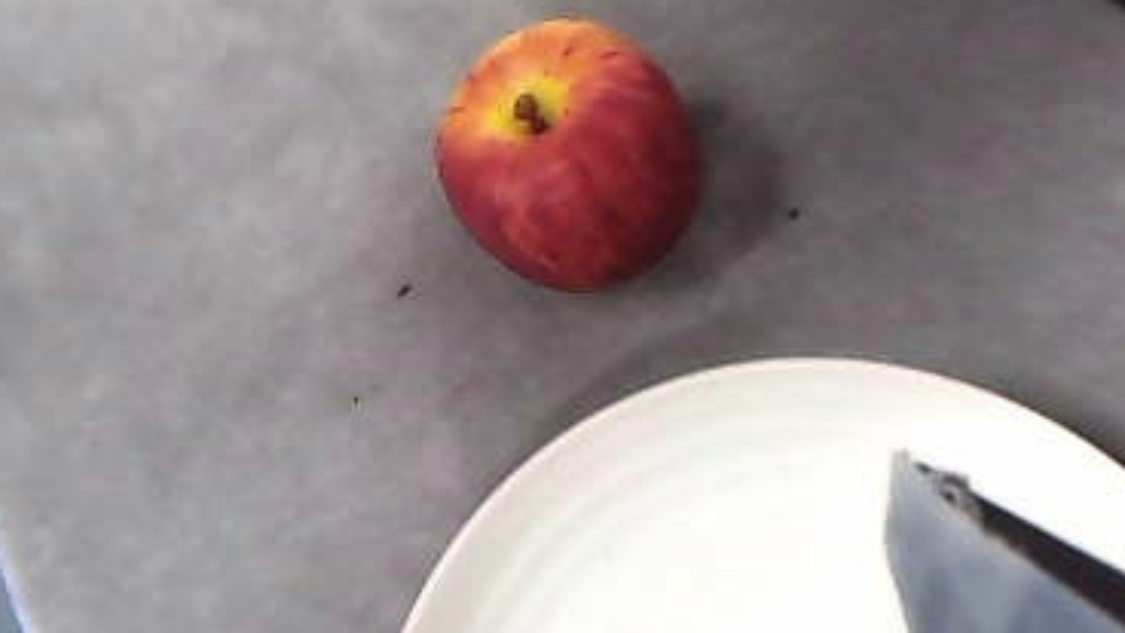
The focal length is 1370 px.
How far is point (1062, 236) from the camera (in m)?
0.359
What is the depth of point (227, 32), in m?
0.528
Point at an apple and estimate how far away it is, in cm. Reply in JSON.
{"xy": [567, 151], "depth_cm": 35.9}
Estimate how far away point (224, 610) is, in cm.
39.6
